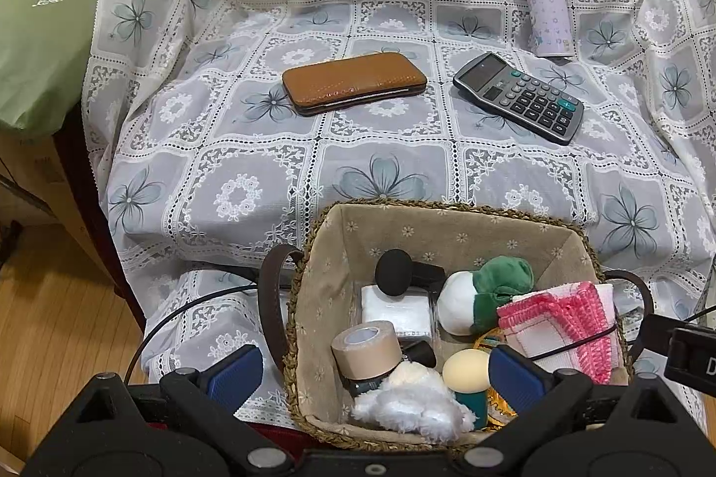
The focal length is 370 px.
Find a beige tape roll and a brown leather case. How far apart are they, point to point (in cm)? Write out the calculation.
Beige tape roll: at (366, 349), depth ≈ 24.9 cm
Brown leather case: at (354, 83), depth ≈ 35.5 cm
Offset across the image ≈ 25.1 cm
Depth offset = 35.5 - 24.9 = 10.6 cm
Straight-line distance = √(offset across the image² + depth offset²) = √(25.1² + 10.6²) = 27.2 cm
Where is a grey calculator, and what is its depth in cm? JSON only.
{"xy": [519, 97], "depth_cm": 36.2}
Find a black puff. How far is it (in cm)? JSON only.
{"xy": [395, 273], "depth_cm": 29.6}
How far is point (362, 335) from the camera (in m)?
0.266
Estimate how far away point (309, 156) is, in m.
0.309
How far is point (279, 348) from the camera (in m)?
0.204
